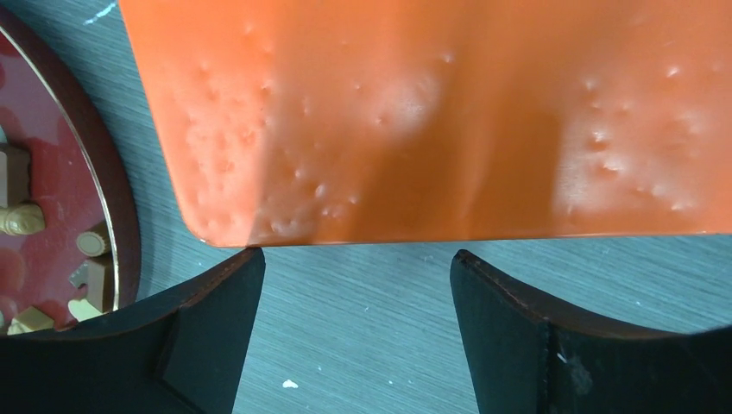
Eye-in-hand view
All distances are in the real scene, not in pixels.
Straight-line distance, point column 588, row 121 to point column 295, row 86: 3.3 inches.
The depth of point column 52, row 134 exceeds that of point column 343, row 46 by 4.6 inches.
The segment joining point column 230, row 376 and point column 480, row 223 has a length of 3.5 inches.
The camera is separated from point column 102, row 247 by 8.6 inches.
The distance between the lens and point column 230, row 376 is 4.5 inches.
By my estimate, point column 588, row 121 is 3.9 inches from the camera.
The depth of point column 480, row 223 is 4.5 inches.
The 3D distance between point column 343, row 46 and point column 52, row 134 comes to 8.5 inches.
